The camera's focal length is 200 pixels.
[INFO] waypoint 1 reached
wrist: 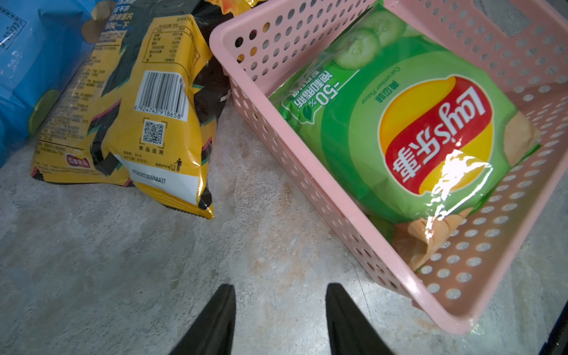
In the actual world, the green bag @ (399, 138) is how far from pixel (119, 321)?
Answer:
about 26.1 cm
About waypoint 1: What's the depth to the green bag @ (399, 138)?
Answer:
about 14.8 cm
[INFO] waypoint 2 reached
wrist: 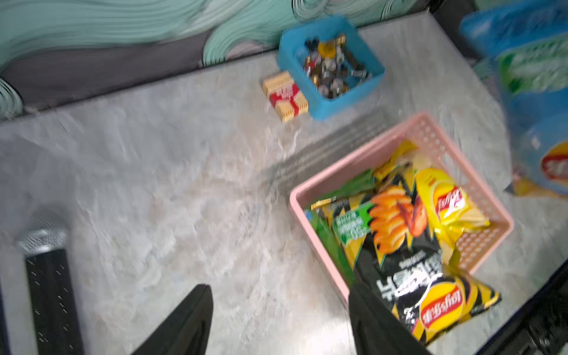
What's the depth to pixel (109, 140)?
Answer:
about 36.7 cm
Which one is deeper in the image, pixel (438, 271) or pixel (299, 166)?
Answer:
pixel (299, 166)
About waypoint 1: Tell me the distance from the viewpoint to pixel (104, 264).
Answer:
about 17.3 cm
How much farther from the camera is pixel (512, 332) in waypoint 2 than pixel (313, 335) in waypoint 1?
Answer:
20.7 cm
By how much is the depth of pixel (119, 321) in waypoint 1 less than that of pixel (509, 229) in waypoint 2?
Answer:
18.8 cm
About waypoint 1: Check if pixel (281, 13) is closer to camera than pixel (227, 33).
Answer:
nope
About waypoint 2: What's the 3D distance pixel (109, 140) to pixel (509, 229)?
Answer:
about 73.7 cm
